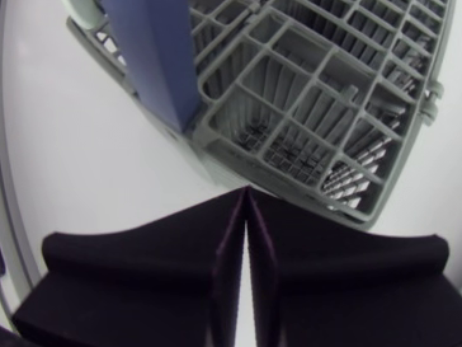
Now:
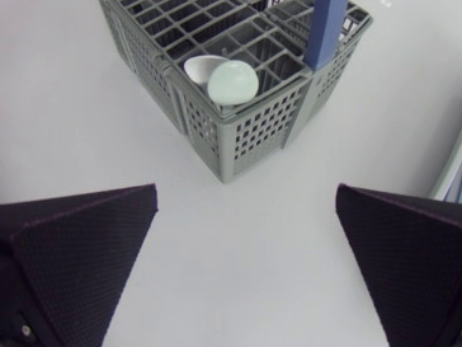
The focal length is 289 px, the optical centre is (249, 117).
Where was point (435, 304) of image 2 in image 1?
on the gripper
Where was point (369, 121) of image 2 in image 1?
[461, 138]
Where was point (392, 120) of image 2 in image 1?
out of view
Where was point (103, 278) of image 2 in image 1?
on the gripper
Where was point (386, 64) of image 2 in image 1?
out of view
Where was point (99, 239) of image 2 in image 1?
on the gripper
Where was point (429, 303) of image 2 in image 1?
on the gripper
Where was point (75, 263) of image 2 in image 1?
on the gripper
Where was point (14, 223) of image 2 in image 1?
on the gripper
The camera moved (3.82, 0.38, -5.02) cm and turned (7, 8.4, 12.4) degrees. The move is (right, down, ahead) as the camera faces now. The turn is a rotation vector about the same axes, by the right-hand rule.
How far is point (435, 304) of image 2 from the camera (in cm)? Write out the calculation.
Match in image 1: it moves with the camera, so can't triangulate
Depth by eye ≈ 4.7 cm
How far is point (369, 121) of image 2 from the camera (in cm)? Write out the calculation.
Match in image 1: (461, 138)
Lens distortion: too large to triangulate
Depth by eye ≈ 29.4 cm
